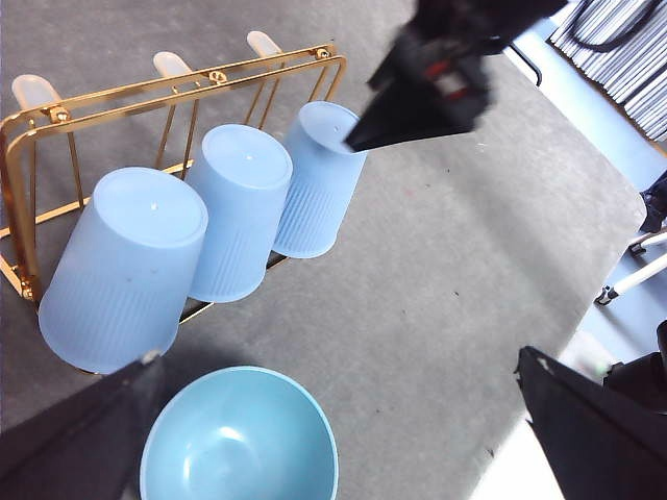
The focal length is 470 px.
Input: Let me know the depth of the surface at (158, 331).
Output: I'd estimate 288 mm.
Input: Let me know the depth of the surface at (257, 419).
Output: I'd estimate 339 mm.
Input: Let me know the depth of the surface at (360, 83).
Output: I'd estimate 644 mm.
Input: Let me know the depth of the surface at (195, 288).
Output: I'd estimate 334 mm.
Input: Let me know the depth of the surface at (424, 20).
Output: I'd estimate 278 mm.
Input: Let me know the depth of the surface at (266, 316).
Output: I'd estimate 407 mm.
